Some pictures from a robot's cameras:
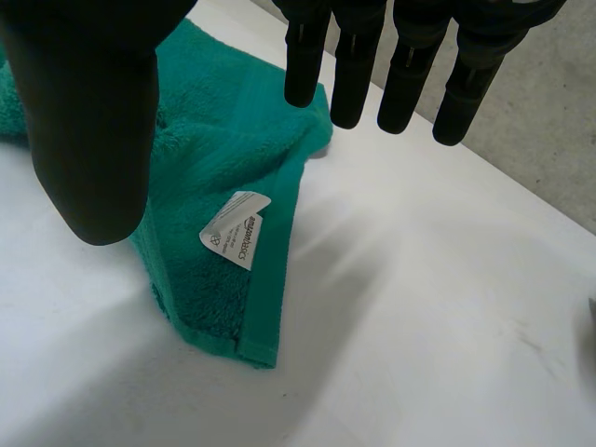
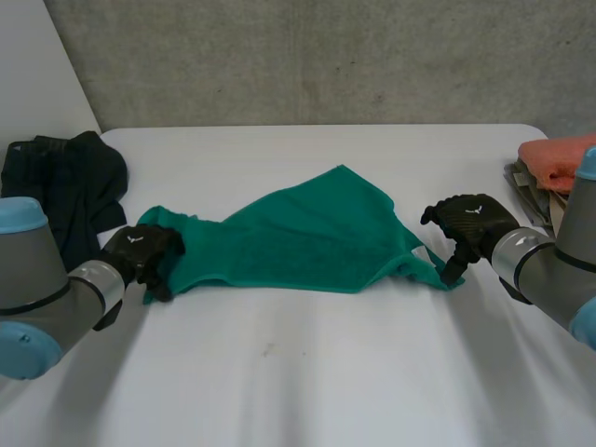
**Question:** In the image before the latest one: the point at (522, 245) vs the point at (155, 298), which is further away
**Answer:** point at (522, 245)

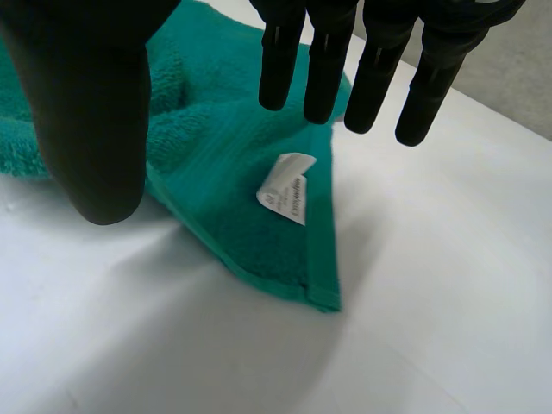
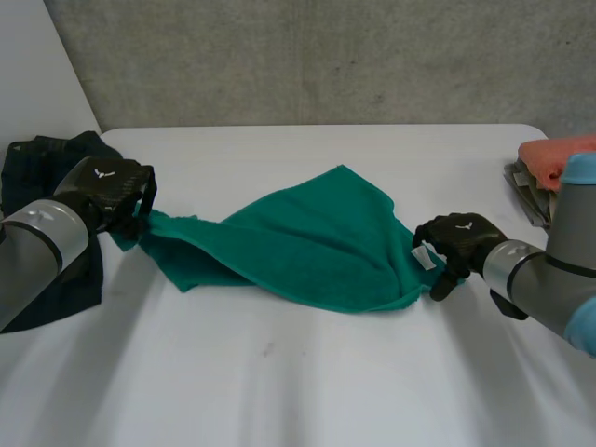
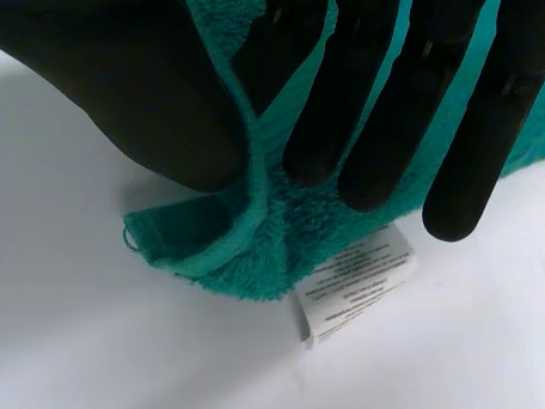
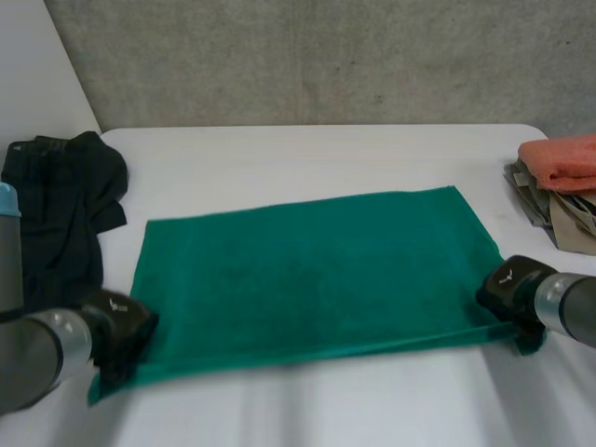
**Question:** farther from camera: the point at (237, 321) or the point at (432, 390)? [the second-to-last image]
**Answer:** point at (432, 390)

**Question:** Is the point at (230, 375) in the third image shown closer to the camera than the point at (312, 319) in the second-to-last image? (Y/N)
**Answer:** Y

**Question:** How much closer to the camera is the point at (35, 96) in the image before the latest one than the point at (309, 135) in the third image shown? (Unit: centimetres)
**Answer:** 10.5

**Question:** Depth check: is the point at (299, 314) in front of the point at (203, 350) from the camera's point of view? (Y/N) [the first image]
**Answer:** N

